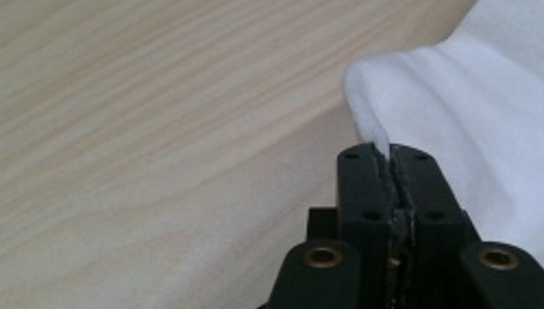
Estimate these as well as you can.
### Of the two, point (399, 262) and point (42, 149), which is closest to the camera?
point (399, 262)

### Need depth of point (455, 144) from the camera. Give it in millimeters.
124 millimeters

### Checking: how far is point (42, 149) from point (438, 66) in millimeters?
139 millimeters

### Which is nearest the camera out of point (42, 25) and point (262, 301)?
point (262, 301)

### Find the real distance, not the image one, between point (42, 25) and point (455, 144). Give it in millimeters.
174 millimeters

